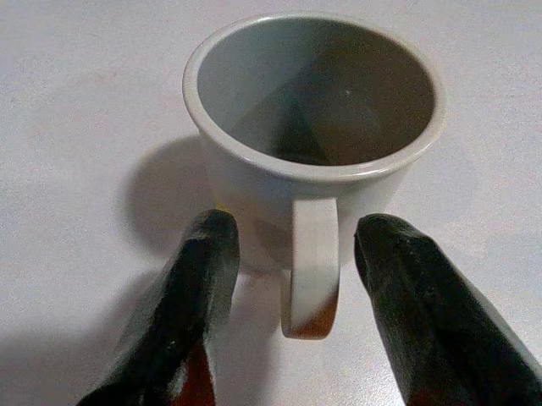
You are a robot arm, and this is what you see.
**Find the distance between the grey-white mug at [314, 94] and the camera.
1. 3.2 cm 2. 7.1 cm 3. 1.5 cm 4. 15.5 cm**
4.

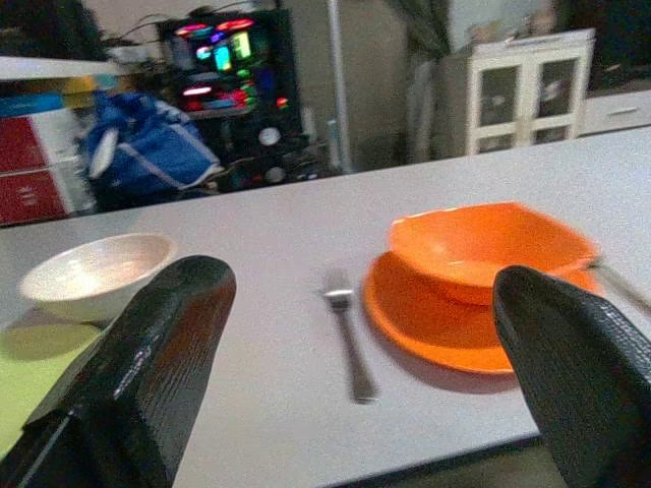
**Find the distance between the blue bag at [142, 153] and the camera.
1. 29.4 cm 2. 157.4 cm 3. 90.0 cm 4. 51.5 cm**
3.

